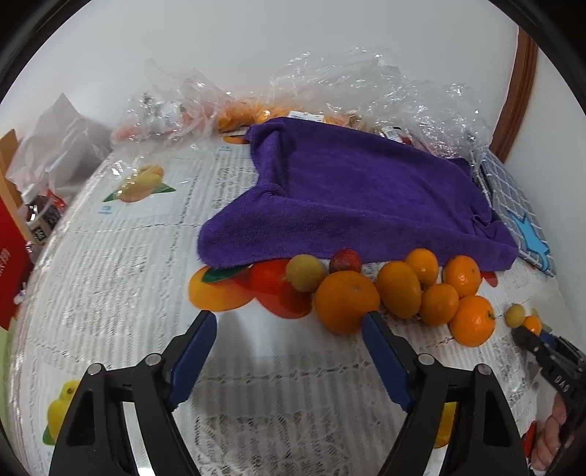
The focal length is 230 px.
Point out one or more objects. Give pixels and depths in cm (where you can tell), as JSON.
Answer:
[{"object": "purple towel", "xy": [351, 197], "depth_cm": 22.3}, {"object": "pale yellow fruit", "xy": [305, 272], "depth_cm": 14.2}, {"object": "small red fruit", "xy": [345, 261], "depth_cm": 15.0}, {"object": "largest orange", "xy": [345, 301], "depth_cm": 12.1}, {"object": "small orange", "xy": [531, 324]}, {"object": "small yellowish fruit", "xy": [515, 314]}]

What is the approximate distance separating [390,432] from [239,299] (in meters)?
0.129

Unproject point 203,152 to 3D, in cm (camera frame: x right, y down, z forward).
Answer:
(-11.1, -13.1, 25.6)

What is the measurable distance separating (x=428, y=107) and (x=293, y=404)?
500 millimetres

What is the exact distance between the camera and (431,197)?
0.260 meters

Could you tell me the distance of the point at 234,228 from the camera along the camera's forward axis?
148mm

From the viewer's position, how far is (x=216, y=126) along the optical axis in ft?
0.893

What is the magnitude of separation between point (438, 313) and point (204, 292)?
162mm

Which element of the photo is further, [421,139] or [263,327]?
[421,139]

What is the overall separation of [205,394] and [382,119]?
1.458 feet

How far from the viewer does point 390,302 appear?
138mm

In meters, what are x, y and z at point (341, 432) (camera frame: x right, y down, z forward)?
(0.029, 0.099, 0.094)

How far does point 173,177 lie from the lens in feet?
0.709

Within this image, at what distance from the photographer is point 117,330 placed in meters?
0.110

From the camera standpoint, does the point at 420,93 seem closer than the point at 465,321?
No

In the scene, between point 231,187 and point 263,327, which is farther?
point 231,187

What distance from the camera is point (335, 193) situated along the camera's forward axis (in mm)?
224

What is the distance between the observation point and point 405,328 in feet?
0.464
